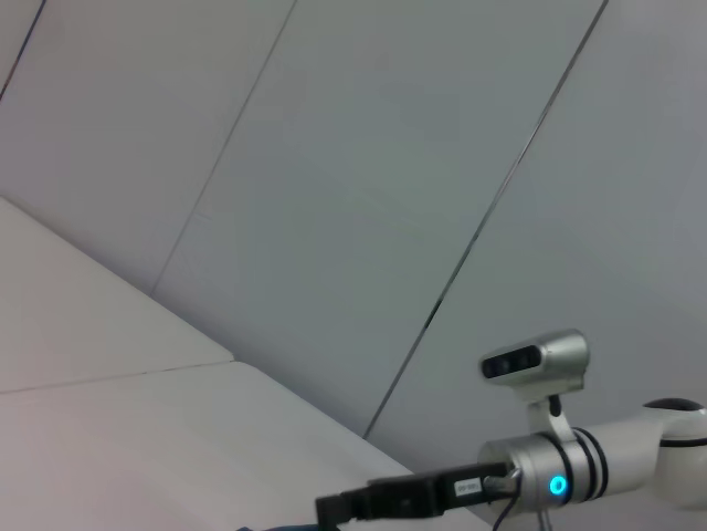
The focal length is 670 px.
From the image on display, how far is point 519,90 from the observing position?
0.863 m

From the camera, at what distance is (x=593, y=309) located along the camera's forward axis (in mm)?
834

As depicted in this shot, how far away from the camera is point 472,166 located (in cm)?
88.1

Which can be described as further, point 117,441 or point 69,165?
point 69,165

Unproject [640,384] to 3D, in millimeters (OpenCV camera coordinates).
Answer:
(354, 137, 817)

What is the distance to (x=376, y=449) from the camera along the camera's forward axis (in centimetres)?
86.7

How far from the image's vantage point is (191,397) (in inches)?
28.71

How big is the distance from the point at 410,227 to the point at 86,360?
0.439m

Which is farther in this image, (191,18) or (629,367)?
(191,18)

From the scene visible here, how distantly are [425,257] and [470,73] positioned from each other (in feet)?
0.807

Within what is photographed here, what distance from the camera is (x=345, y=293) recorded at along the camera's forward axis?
93.3cm

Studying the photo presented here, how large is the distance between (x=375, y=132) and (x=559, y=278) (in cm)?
31.2

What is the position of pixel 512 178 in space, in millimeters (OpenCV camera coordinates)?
(213, -118, 866)

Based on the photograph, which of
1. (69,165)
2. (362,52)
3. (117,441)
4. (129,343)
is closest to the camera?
(117,441)

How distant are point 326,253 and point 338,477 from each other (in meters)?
0.329

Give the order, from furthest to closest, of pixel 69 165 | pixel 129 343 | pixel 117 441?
pixel 69 165
pixel 129 343
pixel 117 441

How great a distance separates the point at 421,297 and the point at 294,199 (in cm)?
22.9

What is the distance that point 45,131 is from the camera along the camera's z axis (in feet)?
3.560

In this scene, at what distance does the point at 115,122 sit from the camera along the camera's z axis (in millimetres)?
1048

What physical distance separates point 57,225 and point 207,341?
0.342m

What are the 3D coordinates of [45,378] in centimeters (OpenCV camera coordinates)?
(-26.8, 9.7, 60.7)

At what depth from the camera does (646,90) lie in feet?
2.683

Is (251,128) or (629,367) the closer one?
(629,367)
